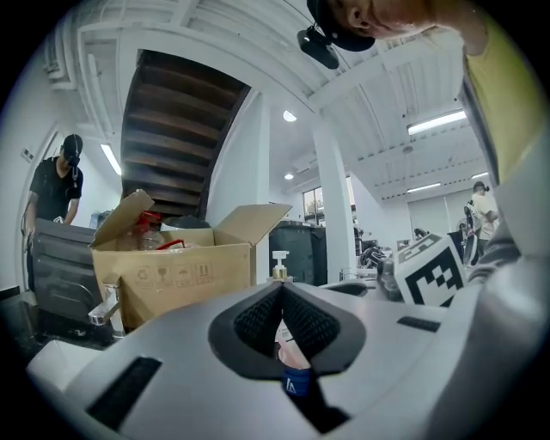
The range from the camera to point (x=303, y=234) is 1.19 m.
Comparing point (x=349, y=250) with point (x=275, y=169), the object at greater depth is point (x=275, y=169).
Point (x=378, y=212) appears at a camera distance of 5.02 m.
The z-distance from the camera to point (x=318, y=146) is 1.49 m.
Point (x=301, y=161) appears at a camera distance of 5.90 m.
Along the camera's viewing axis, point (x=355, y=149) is 2.15 m out.
